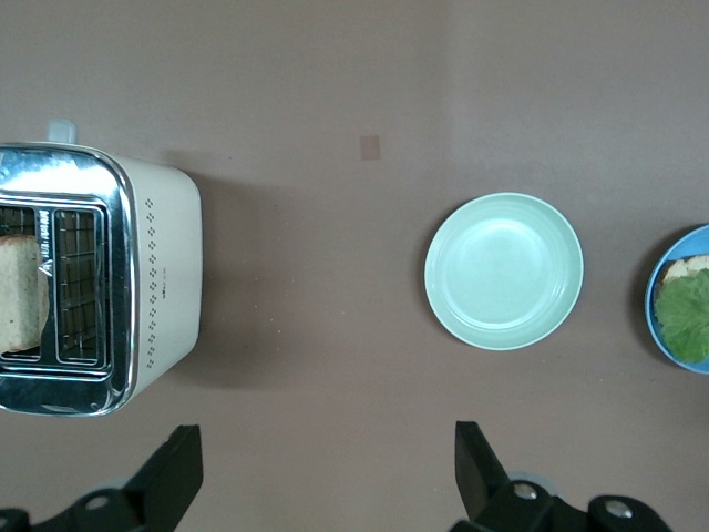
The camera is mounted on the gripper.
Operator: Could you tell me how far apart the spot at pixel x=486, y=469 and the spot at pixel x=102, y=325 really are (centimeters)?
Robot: Roughly 37.5 centimeters in a straight line.
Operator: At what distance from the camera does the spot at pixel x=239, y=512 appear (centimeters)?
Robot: The spot at pixel x=239, y=512 sits about 60.7 centimeters away.
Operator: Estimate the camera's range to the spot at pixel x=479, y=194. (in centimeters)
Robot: That's 54.5 centimeters.
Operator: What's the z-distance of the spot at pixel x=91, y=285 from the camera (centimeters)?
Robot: Looks like 39.6 centimeters.
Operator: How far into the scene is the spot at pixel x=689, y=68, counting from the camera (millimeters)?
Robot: I'd say 523 millimeters.
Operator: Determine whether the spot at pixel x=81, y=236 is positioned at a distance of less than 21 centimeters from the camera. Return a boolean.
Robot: False
